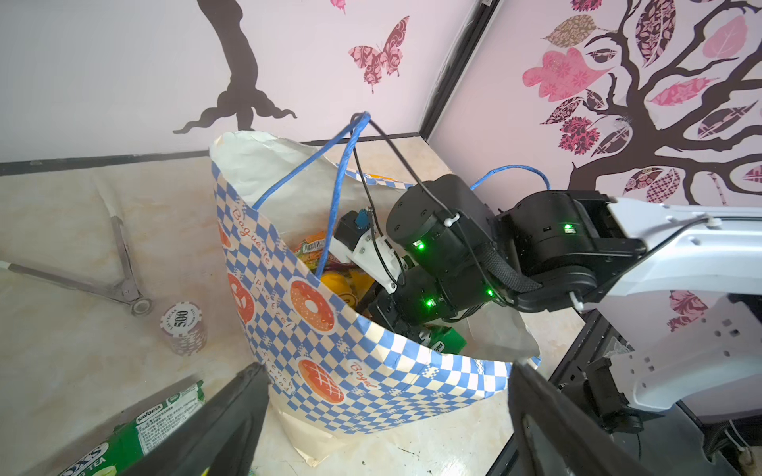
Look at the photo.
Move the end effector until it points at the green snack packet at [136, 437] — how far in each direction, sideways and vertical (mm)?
left by 251 and down by 212

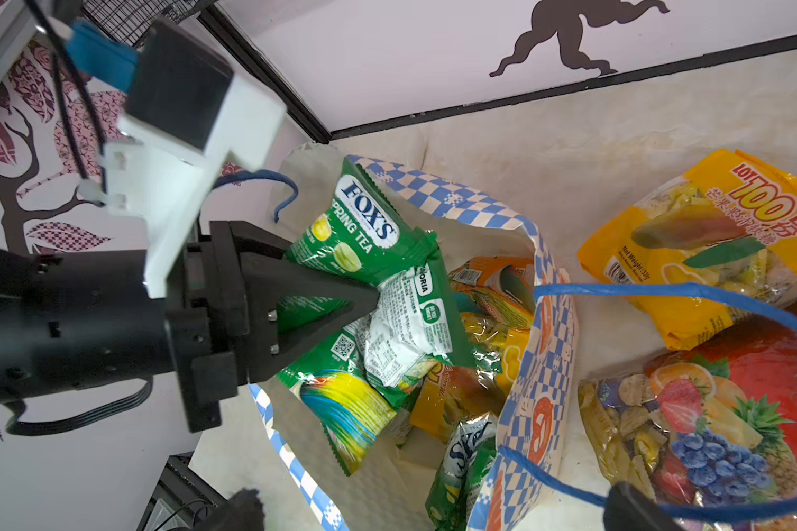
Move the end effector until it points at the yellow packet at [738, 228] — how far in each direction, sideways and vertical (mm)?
right by 267 and up by 2

